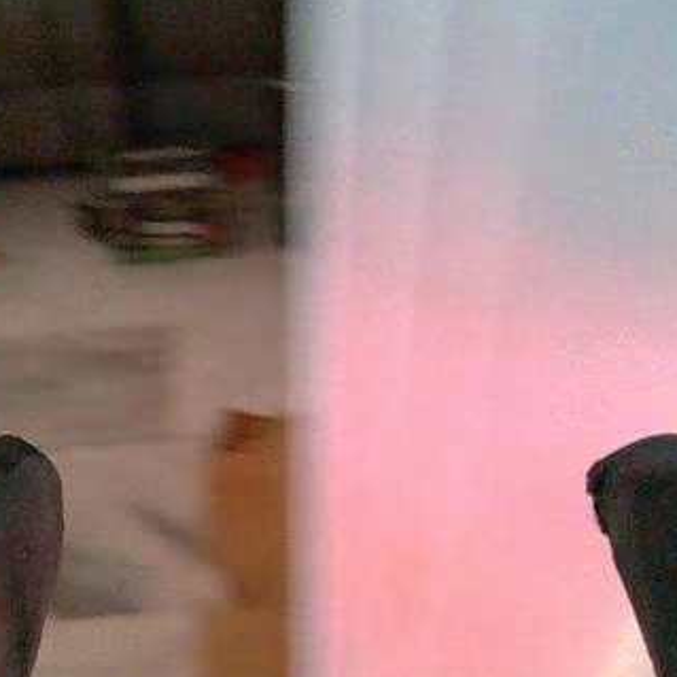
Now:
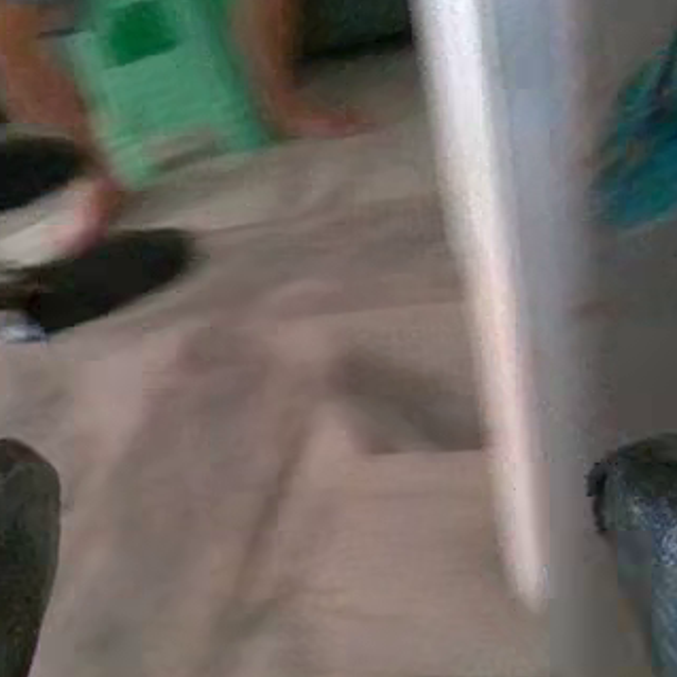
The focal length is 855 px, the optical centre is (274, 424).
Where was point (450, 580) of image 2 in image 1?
out of view
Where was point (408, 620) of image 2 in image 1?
out of view
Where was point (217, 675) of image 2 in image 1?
out of view
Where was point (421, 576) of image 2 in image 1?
out of view
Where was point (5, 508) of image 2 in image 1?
on the gripper
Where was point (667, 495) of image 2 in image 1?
on the gripper
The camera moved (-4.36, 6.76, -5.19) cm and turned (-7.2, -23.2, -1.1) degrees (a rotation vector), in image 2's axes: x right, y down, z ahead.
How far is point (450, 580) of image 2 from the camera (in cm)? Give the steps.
Match in image 1: out of view, so can't triangulate
Depth: about 99.6 cm
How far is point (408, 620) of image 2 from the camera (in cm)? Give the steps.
Match in image 1: out of view, so can't triangulate
Depth: about 98.1 cm
